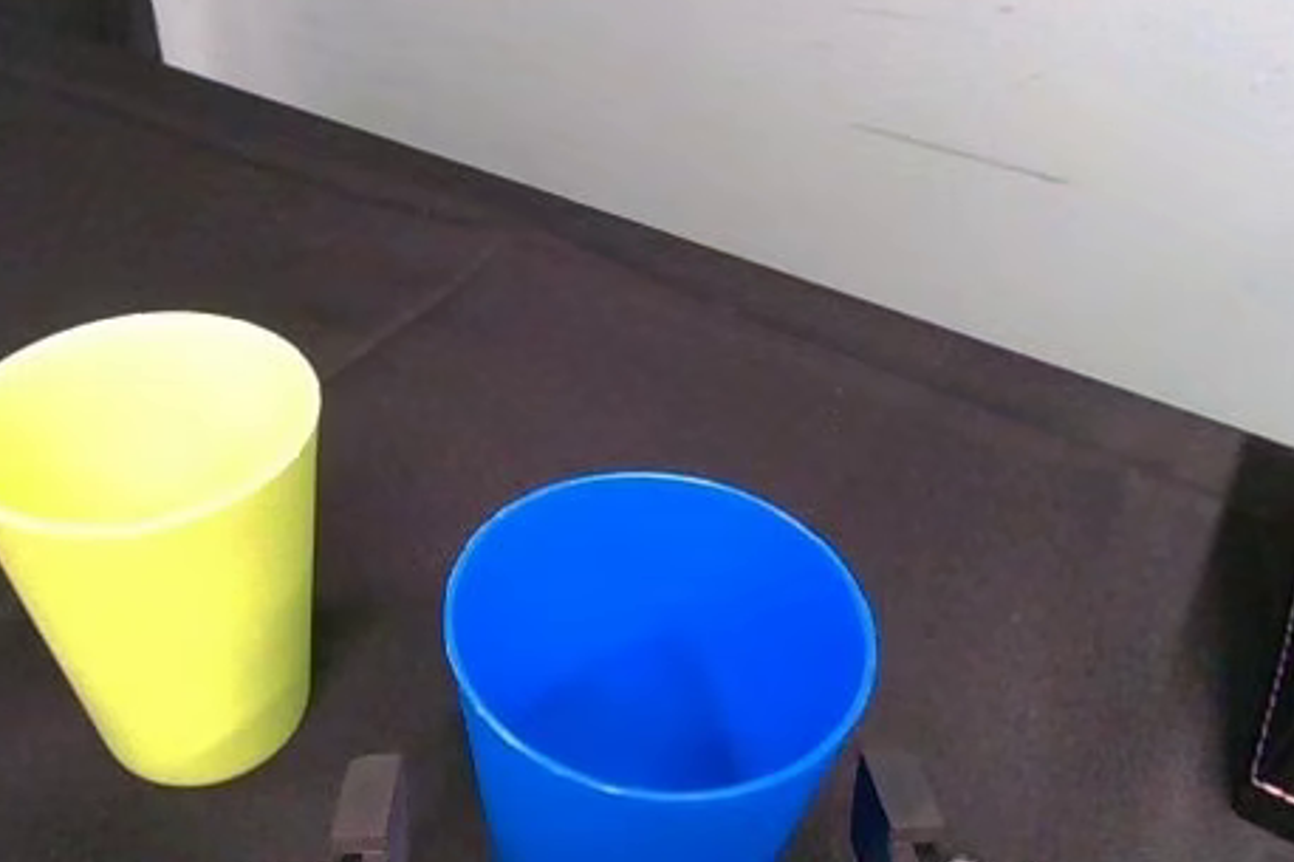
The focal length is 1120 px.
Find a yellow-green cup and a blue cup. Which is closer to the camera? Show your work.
Yellow-green cup: pixel (148, 538), depth ≈ 17.4 cm
Blue cup: pixel (665, 707), depth ≈ 21.2 cm
Depths: 17.4 < 21.2
Closer: yellow-green cup
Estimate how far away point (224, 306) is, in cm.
37.4
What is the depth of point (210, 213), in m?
0.426
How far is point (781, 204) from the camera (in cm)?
69.1
